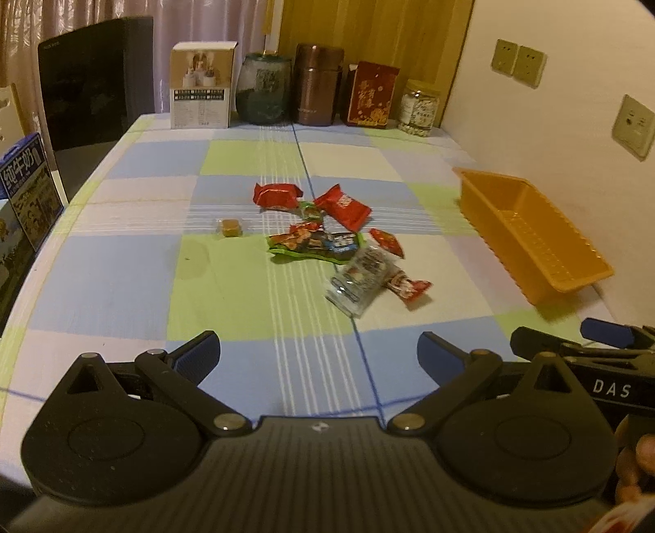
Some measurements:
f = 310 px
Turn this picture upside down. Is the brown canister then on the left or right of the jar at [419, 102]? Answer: Right.
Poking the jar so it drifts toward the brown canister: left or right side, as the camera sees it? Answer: Right.
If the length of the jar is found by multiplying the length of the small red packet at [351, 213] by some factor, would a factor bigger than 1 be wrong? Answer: No.
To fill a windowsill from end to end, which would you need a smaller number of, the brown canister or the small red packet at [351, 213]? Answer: The brown canister.
